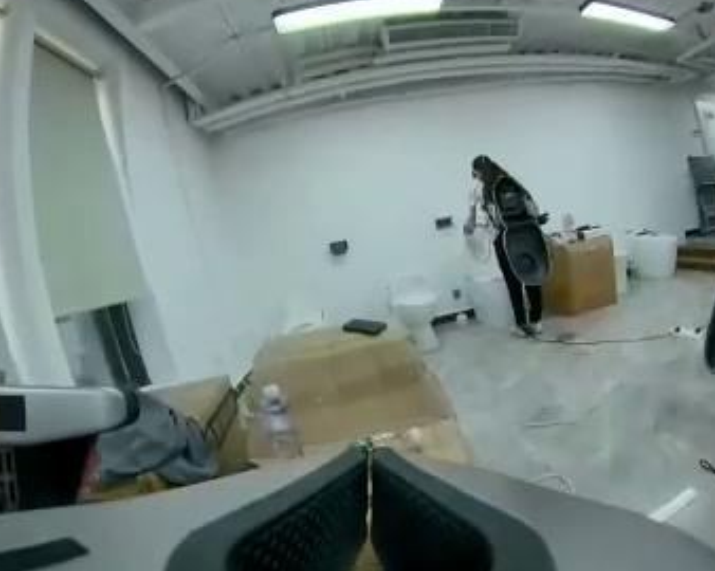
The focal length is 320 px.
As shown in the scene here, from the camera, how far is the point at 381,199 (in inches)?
123.99

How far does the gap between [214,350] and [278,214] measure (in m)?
1.494

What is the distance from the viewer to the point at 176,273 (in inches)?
81.57

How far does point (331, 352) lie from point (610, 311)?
259.7 cm

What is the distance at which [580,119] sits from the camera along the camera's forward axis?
302.6 centimetres

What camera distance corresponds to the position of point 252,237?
317.6cm

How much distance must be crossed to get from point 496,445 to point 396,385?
2.379 feet

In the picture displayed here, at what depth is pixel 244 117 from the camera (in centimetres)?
280.1

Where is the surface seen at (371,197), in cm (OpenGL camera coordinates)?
(13.4, 88.1, -314.9)

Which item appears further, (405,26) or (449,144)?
(449,144)

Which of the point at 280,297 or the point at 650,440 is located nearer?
the point at 650,440

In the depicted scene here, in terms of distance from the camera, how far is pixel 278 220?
3.167 m

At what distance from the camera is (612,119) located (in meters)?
3.007

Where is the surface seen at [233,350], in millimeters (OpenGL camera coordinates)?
(-1074, -551, -2656)

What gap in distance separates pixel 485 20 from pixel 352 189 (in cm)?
198.6

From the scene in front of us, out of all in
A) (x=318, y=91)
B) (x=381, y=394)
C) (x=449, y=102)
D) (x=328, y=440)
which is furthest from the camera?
(x=449, y=102)

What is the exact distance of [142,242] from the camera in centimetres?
176.8

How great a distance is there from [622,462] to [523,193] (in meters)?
1.792

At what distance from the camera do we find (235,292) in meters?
3.003

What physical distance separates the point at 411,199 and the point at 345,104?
3.924 ft

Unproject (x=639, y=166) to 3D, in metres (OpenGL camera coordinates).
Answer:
(3.481, 1.537, -3.037)

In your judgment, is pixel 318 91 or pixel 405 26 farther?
pixel 318 91

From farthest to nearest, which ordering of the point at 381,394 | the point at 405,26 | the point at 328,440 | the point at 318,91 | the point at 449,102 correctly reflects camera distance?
the point at 449,102, the point at 318,91, the point at 405,26, the point at 381,394, the point at 328,440
